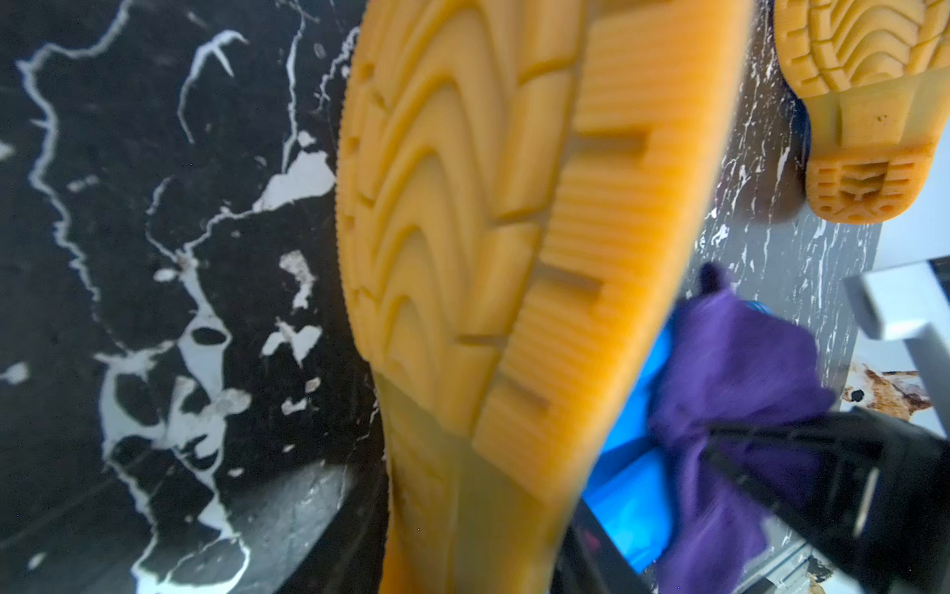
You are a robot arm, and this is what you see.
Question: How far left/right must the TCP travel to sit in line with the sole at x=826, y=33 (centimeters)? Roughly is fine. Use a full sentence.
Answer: The arm's lateral step to align the jaws with the sole at x=826, y=33 is 23 centimetres to the right.

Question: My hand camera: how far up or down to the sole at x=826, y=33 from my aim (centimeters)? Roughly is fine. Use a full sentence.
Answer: To bring the jaws onto the sole at x=826, y=33 vertically in the wrist view, the gripper should travel 13 centimetres up.

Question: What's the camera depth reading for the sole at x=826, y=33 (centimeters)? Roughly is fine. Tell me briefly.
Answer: The sole at x=826, y=33 sits 21 centimetres from the camera.

